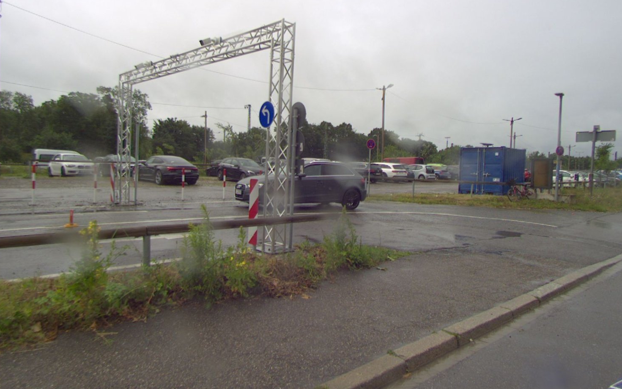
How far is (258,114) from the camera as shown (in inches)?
270

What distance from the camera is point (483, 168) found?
2082 cm

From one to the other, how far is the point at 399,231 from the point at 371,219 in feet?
7.04

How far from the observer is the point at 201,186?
2027 cm

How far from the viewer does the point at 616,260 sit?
814 centimetres

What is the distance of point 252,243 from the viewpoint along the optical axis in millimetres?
6788

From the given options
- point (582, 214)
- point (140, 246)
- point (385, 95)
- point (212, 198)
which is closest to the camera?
point (140, 246)

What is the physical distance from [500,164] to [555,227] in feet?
28.4

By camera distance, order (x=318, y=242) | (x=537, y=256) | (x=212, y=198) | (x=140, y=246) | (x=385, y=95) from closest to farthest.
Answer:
(x=140, y=246), (x=318, y=242), (x=537, y=256), (x=212, y=198), (x=385, y=95)

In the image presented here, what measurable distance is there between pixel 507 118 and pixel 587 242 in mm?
56012

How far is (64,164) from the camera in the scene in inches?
856

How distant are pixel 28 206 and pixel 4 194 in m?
3.96

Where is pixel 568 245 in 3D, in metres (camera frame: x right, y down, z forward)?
(5.36, 1.02, 9.17)

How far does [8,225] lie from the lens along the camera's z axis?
7.36 metres

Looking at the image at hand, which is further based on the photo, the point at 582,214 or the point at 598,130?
the point at 598,130

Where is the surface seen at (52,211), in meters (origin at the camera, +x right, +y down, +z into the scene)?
(-6.29, 0.40, 9.87)

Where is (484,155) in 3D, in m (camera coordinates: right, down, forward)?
(8.34, -1.84, 20.75)

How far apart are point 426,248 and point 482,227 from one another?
4.36m

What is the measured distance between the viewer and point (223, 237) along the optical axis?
7.45 m

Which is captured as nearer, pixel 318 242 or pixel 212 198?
pixel 318 242

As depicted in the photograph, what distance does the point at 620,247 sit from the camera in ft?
31.3

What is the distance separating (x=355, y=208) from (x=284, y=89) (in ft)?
23.6

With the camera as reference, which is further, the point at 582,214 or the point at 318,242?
the point at 582,214
